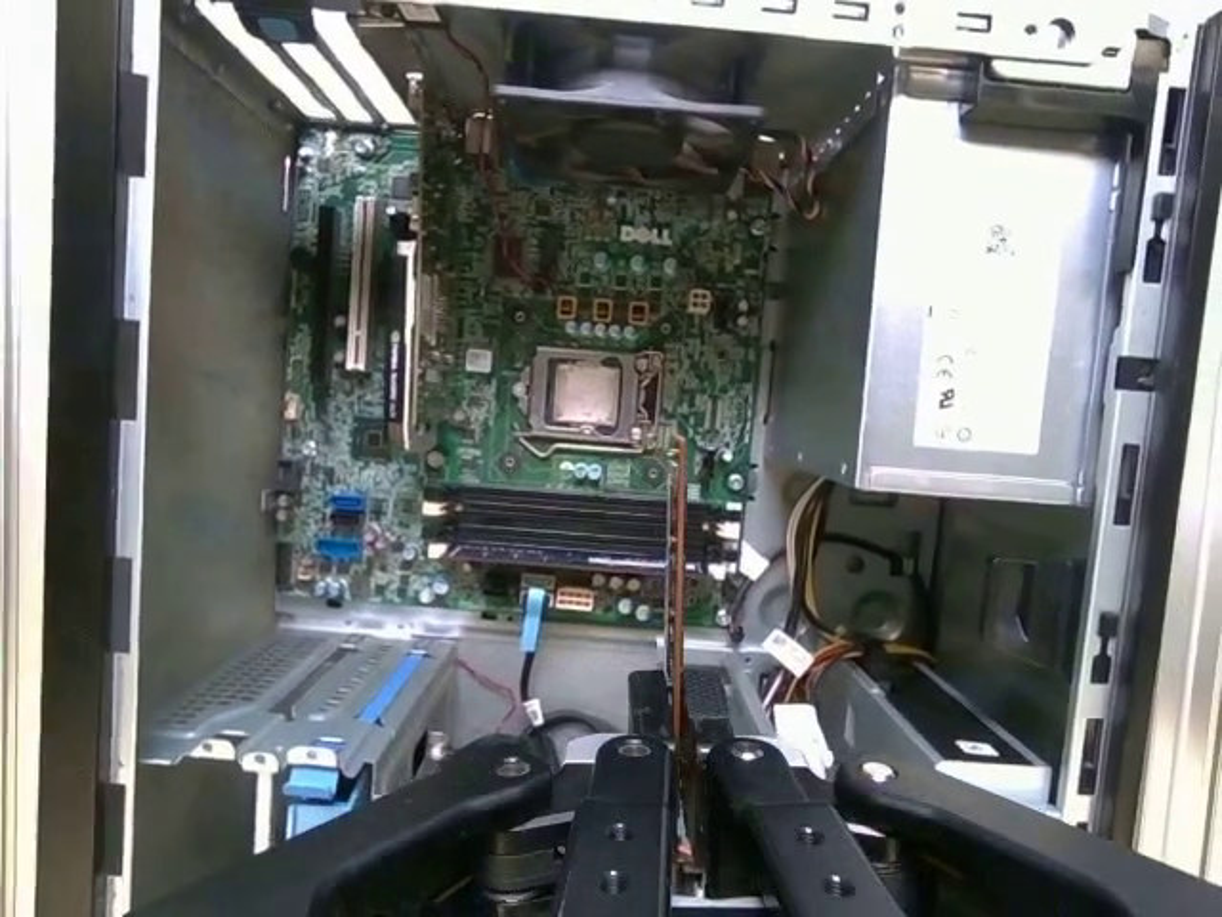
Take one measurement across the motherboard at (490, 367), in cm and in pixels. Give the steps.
Real size ≈ 24.4 cm
Edges: (288, 351), (756, 389)
Size in pixels = sqrt((756 - 288)^2 + (389 - 351)^2) = 470 px
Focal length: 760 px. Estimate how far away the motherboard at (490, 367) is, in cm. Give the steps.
Depth = focal length * real size / size in pixels = 760 * 24.4 / 470 = 39.5 cm
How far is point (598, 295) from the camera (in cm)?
38.9
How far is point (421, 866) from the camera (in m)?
0.091
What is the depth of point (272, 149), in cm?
36.6
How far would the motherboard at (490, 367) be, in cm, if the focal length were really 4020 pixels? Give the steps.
Depth = focal length * real size / size in pixels = 4020 * 24.4 / 470 = 208.7 cm
